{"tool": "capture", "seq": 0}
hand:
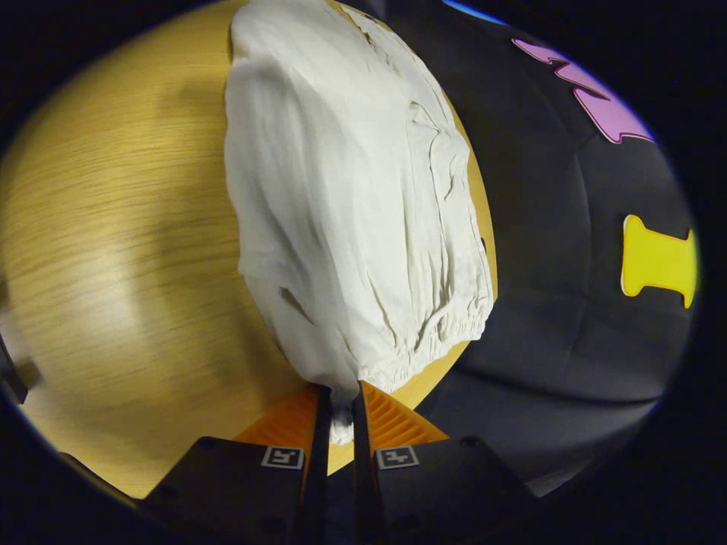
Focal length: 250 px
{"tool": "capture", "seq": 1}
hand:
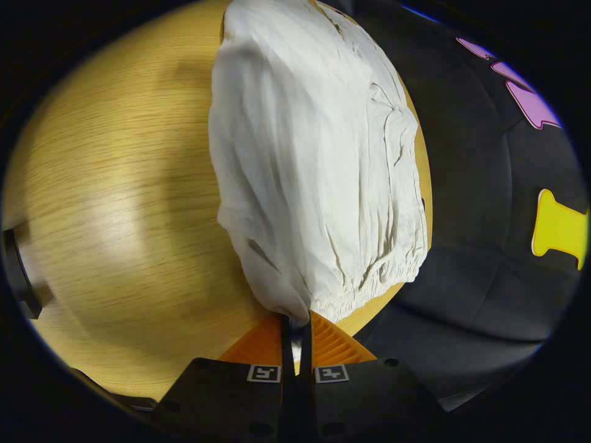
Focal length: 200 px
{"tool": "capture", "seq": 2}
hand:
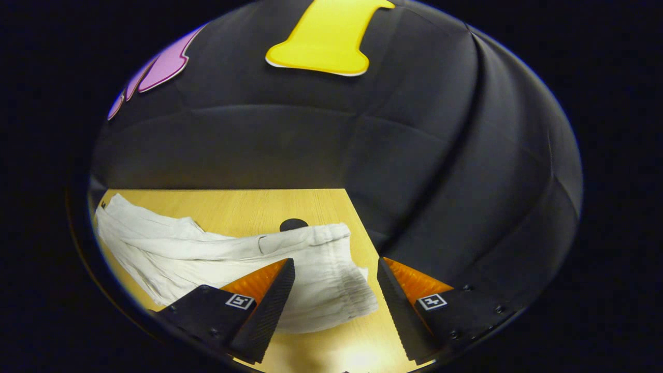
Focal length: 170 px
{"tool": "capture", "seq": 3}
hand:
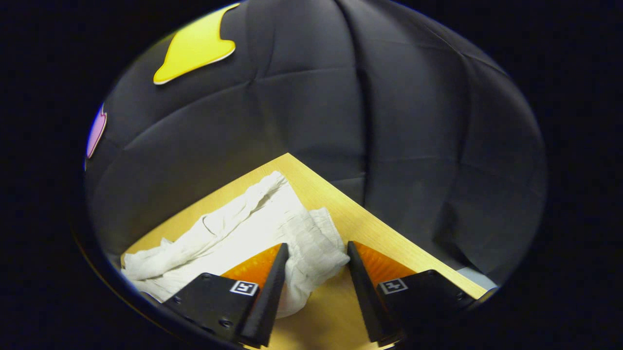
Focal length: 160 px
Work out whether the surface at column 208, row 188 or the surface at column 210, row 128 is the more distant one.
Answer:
the surface at column 208, row 188
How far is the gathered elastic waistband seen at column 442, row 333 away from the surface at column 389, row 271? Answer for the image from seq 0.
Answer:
About 0.105 m apart.
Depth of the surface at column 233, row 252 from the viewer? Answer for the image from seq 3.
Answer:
The depth is 0.141 m.
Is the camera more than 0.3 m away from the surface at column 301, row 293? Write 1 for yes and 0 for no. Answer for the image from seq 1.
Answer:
0
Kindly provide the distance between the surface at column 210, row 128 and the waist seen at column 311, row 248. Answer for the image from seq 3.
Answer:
The distance is about 0.270 m.
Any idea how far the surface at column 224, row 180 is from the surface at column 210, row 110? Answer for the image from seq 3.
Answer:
My estimate is 0.181 m.
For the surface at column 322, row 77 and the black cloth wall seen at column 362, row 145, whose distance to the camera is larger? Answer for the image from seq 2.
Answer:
The black cloth wall seen at column 362, row 145 is the farther one.
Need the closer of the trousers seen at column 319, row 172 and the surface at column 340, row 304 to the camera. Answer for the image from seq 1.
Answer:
The trousers seen at column 319, row 172, I think.
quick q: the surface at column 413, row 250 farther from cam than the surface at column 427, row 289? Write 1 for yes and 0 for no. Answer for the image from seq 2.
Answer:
1
